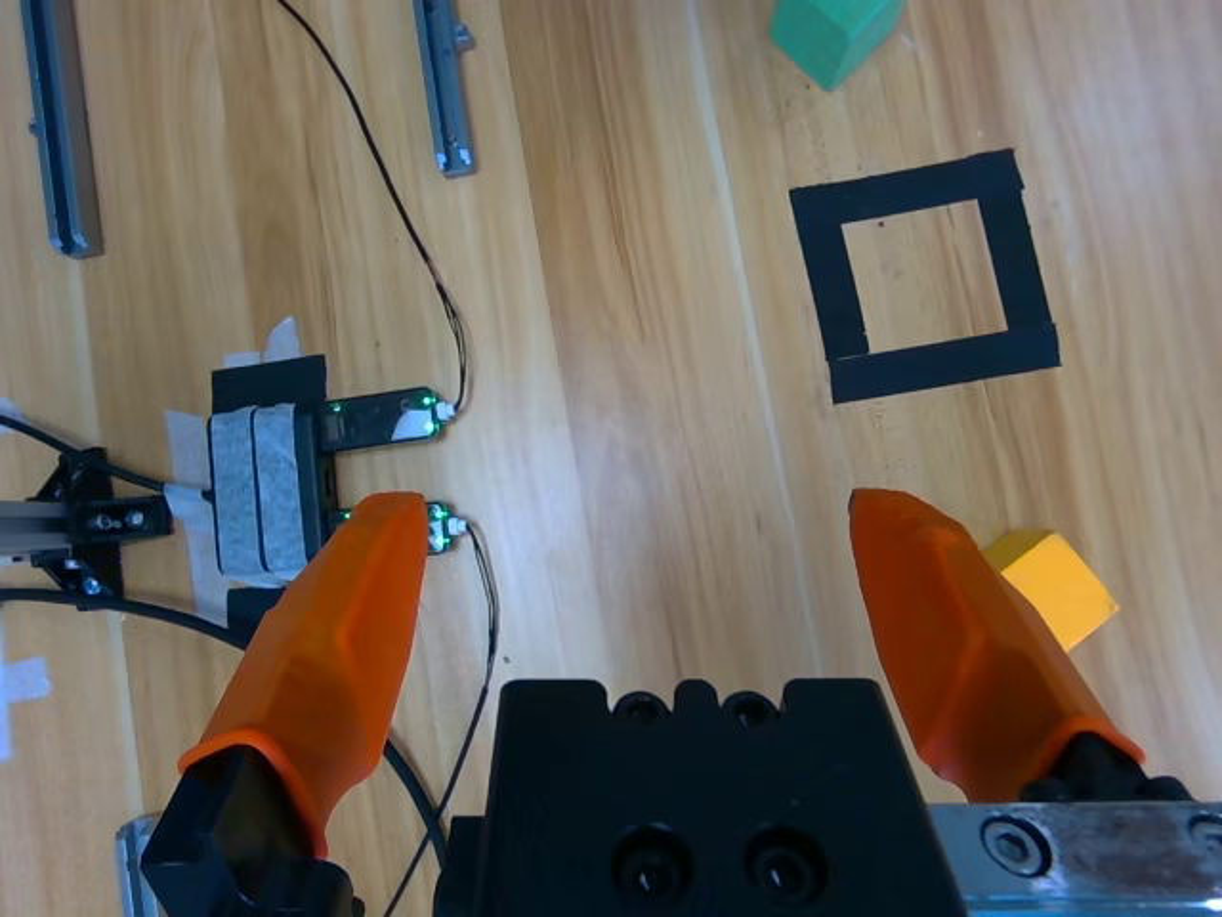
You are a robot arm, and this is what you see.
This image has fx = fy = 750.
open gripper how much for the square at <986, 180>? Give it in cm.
10.0 cm
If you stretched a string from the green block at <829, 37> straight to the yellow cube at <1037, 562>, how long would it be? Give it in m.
0.234 m
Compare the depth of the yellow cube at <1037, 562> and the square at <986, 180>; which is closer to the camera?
the yellow cube
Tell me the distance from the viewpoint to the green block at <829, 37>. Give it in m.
0.316 m
